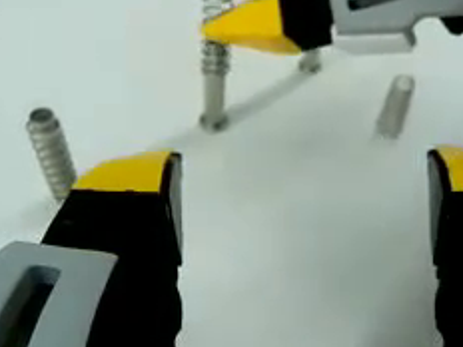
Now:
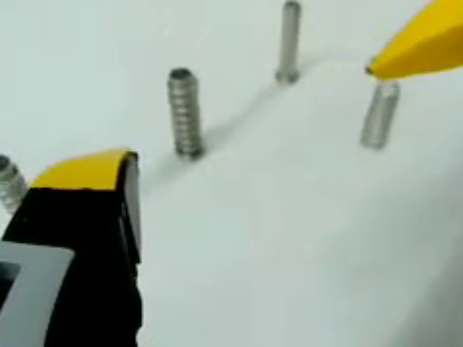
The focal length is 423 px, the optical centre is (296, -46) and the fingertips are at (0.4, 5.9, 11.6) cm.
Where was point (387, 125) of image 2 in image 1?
[402, 116]
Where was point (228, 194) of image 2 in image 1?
[250, 167]
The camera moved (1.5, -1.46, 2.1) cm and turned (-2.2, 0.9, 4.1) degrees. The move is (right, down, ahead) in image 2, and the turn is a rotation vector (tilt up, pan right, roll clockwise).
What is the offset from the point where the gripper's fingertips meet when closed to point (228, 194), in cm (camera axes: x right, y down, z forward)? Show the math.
Same point in image 1: (250, 167)
Lens distortion: too large to triangulate
Estimated depth ≈ 19.1 cm
Right of the camera ≈ -3.5 cm
Down from the camera ≈ 12.4 cm
From the fingertips = (right, down, depth) − fingertips = (-3.5, 12.4, 19.1) − (0.4, 5.9, 11.6) = (-3.9, 6.5, 7.5) cm
Is that point where the fingertips would close? no
